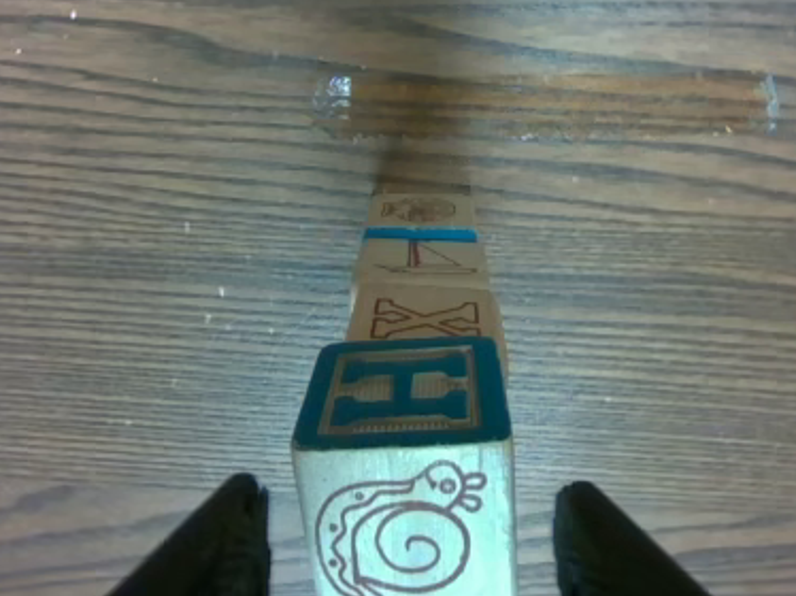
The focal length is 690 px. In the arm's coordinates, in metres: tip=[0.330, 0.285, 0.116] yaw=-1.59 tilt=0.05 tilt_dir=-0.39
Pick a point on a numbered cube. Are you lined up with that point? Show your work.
Numbered cube: at (405, 426)
Spot straight below the gripper: (428, 514)
Gap right in the picture ≈ -0.003 m
Gap up in the picture ≈ 0.012 m
Picture right, in the arm's axes = (cos(yaw), sin(yaw)) = (cos(-1.59), sin(-1.59)) = (-0.019, -1.000)
Picture up, in the arm's axes = (-sin(yaw), cos(yaw)) = (1.000, -0.019)
Move = gap right × picture right + gap up × picture up = -0.003 × (-0.019, -1.000) + 0.012 × (1.000, -0.019) = (0.012, 0.003) m
Goal = tip + move = (0.330, 0.285) + (0.012, 0.003) = (0.342, 0.288) m
Length of the move = √(0.012² + 0.003²) = 0.012 m
Lined up (within 0.02 m)? 0.012 < 0.02, so yes
